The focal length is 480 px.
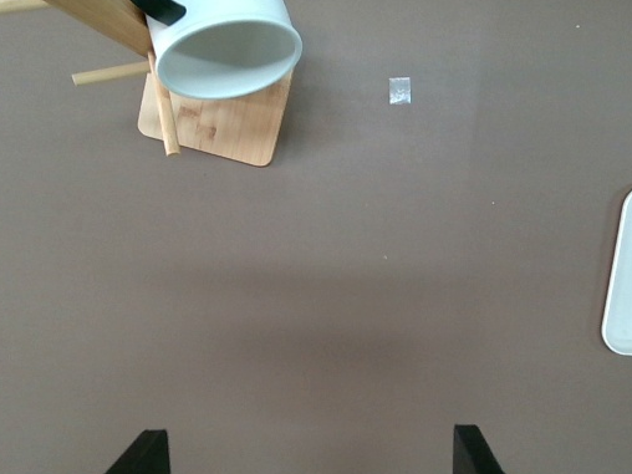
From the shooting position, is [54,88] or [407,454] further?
[407,454]

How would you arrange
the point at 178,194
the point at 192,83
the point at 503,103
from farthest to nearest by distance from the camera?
the point at 178,194 → the point at 503,103 → the point at 192,83

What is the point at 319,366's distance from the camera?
2.028 ft

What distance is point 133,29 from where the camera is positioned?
1.039 feet

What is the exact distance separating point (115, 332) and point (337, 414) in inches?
12.10

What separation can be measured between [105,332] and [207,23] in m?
0.48

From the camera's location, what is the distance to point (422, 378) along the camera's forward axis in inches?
24.11

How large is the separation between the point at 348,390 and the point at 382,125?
1.108 ft

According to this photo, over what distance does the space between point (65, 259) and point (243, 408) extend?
0.29 m

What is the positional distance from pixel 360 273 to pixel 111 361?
1.127 ft

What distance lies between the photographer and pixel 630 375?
1.951 feet

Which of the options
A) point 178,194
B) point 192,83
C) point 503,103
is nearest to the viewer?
point 192,83

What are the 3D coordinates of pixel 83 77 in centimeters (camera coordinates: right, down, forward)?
(-19.8, -13.6, 42.7)

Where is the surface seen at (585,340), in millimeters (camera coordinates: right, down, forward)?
(346, 133, 592)

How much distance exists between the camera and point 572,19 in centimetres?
54.2

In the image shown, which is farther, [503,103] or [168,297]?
[168,297]

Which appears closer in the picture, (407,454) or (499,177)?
(499,177)

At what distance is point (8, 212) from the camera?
614 millimetres

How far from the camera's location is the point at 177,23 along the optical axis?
284 millimetres

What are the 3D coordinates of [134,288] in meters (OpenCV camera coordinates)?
(-0.227, 0.065, 0.619)

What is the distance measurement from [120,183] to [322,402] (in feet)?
1.23

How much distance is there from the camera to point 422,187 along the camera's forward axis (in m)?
0.58

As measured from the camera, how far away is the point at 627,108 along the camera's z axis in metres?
0.55
